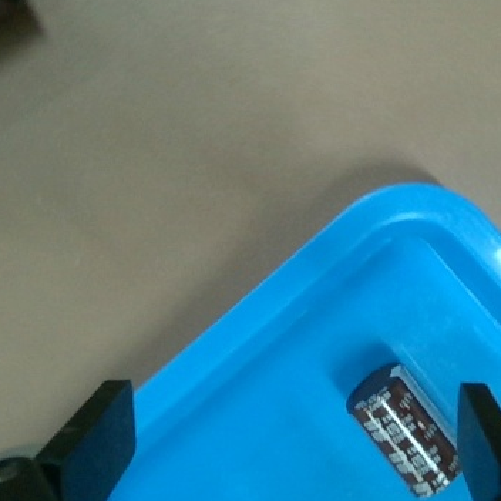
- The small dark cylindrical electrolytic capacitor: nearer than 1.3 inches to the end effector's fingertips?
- Nope
